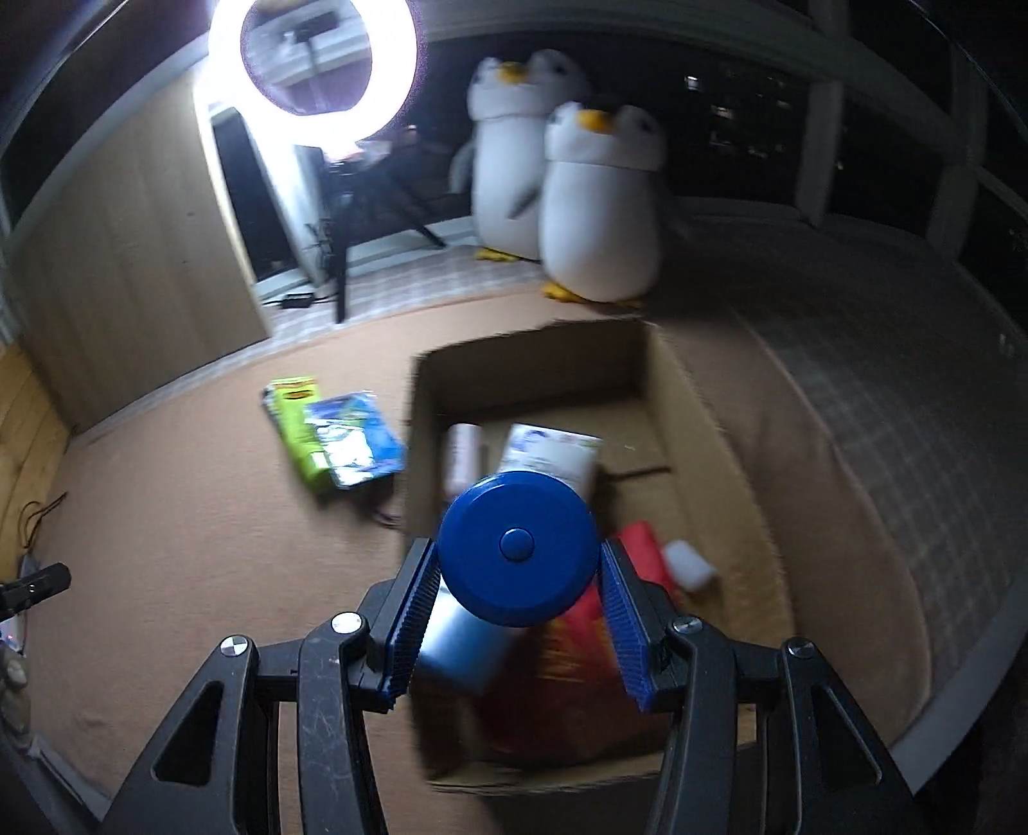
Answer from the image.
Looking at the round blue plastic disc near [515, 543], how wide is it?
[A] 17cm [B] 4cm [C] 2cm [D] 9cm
B
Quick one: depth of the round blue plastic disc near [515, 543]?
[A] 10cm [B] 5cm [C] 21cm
A
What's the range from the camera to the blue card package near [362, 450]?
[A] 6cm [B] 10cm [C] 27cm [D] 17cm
C
